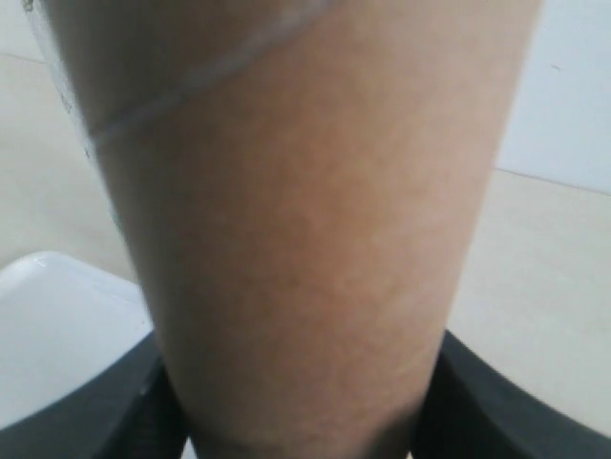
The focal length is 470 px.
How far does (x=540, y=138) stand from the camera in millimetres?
431

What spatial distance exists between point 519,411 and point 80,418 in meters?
0.064

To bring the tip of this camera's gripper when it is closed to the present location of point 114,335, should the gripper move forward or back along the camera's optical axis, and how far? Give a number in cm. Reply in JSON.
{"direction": "forward", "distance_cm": 21.9}

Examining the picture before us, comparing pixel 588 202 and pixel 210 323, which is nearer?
pixel 210 323

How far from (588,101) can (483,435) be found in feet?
1.330

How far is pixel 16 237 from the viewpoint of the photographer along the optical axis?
0.442m

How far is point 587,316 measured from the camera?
1.058 feet

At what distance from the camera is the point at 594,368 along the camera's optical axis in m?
0.291

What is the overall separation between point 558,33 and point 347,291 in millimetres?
401

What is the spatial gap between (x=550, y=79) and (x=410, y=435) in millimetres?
386

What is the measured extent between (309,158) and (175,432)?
0.066 meters

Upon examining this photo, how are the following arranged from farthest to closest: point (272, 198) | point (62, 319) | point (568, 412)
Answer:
1. point (62, 319)
2. point (568, 412)
3. point (272, 198)

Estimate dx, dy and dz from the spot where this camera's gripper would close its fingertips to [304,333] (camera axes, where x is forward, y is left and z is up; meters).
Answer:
(-0.059, -0.001, 0.016)

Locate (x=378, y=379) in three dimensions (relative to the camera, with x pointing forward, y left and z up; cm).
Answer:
(7.1, -1.1, -2.6)

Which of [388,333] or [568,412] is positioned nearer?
[388,333]

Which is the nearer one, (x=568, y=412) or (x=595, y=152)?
(x=568, y=412)

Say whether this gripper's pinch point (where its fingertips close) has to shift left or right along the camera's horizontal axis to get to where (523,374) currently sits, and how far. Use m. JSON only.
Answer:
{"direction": "right", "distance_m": 0.135}

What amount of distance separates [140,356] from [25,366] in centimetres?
29.5

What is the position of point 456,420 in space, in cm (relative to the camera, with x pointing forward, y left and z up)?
(7.4, -2.4, -3.3)

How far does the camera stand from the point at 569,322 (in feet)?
1.050

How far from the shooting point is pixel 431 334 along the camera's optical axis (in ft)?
0.258

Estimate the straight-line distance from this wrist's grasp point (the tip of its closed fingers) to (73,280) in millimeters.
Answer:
325

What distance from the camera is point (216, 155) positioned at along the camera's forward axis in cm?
4.8

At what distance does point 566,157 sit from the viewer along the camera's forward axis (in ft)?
1.399

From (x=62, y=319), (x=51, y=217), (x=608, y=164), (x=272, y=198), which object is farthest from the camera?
(x=51, y=217)

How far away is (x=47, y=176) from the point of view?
527 mm

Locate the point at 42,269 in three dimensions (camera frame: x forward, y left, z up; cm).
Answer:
(39.8, 21.9, -5.0)
